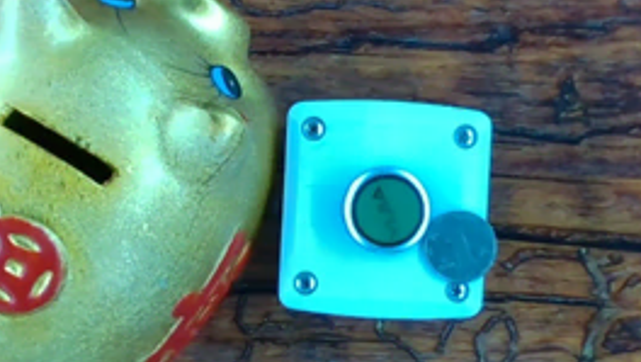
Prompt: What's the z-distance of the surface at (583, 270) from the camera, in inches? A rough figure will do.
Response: It's 18 in away.

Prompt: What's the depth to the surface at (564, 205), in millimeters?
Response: Its depth is about 452 mm.

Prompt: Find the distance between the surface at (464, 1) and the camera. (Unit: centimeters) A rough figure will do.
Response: It's 45 cm away.

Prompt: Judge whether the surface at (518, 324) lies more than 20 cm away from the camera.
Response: Yes

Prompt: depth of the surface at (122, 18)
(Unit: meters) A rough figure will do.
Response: About 0.35 m from the camera.

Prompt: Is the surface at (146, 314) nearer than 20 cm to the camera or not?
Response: No

